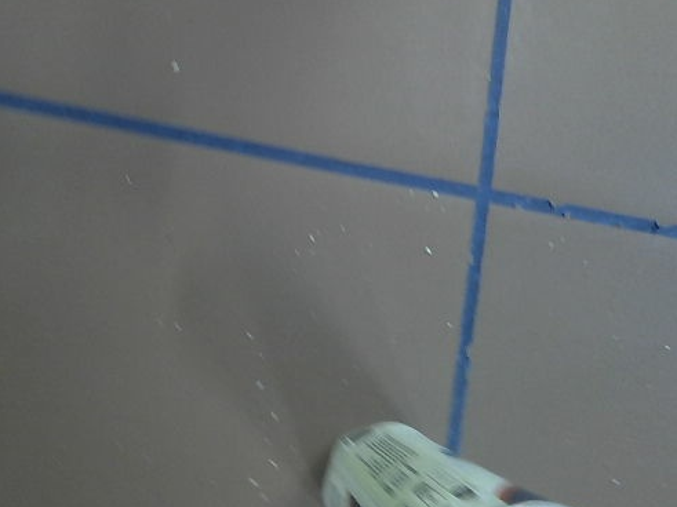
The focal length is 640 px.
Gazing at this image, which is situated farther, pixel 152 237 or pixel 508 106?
pixel 508 106

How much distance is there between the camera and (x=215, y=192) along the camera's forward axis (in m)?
0.423

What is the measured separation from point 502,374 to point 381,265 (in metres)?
0.109

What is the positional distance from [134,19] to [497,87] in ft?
0.827

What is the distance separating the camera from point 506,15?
0.468m

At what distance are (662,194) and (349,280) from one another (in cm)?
23.2

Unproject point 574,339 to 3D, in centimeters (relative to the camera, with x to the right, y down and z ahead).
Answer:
(16.0, 5.9, 44.3)

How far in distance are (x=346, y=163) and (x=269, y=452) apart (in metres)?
0.199

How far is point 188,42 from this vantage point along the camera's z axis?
0.426 metres

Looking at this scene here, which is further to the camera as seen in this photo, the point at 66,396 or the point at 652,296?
the point at 652,296

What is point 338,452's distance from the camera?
0.384 meters

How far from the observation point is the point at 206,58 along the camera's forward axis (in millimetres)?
427

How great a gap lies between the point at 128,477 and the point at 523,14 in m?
0.417

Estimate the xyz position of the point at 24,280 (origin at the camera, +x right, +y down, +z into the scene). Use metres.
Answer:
(-0.199, 0.017, 0.395)

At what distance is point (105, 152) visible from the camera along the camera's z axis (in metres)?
0.411

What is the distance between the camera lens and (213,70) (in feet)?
1.402

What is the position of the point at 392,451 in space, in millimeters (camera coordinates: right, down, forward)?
(29, 107, 346)

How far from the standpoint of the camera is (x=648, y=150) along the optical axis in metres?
0.470

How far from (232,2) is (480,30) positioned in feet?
0.574

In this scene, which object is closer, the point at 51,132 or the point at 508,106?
the point at 51,132

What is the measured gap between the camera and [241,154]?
0.428 metres
